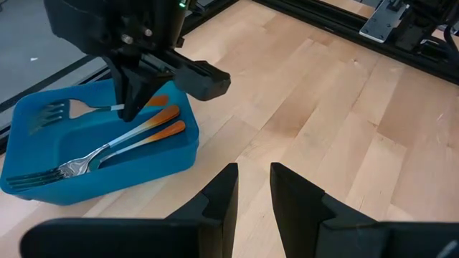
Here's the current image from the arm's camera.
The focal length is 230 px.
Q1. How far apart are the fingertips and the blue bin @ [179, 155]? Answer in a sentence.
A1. The blue bin @ [179, 155] is 16.3 cm away.

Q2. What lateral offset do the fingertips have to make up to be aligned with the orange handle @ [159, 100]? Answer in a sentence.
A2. I'd say 11.2 cm to the left.

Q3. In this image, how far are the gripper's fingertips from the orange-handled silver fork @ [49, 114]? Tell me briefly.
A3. Something like 28.8 cm.

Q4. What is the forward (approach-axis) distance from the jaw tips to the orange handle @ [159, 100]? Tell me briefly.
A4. Approximately 22.2 cm.

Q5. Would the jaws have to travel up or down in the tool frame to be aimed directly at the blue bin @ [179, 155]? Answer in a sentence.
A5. You'd move down.

